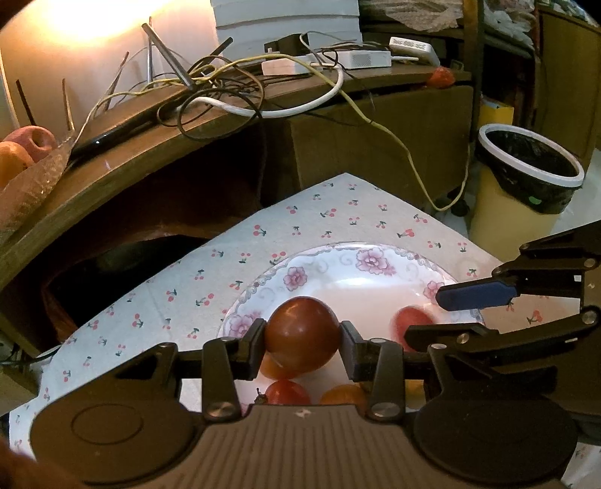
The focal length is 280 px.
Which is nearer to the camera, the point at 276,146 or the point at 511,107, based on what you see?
the point at 276,146

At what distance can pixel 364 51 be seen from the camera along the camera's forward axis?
378 millimetres

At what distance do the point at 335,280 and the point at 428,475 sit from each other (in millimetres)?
185

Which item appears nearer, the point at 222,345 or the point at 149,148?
the point at 222,345

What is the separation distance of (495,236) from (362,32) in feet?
2.077

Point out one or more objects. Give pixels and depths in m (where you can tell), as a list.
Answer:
- lined yellow bin (526, 169): 0.342 m
- dark red tomato (302, 335): 0.129 m
- bright red tomato (409, 324)
- red fruit (441, 77): 0.334 m
- white floral plate (376, 263): 0.212 m

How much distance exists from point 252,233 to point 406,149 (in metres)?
0.254

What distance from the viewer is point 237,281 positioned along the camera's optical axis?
25.1 cm

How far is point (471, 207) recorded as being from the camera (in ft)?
2.084

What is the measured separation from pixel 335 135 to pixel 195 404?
1.034 feet

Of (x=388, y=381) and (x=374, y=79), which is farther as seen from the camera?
(x=374, y=79)

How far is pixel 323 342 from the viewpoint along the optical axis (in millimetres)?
131

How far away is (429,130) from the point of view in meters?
0.392

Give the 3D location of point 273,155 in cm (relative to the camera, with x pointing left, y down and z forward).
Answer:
(3.6, -13.2, 33.4)

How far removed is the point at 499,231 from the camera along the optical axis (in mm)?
483

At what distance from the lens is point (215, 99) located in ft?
0.800

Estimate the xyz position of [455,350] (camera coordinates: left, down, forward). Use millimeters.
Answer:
(-56, 33, 88)

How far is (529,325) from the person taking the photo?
170 millimetres
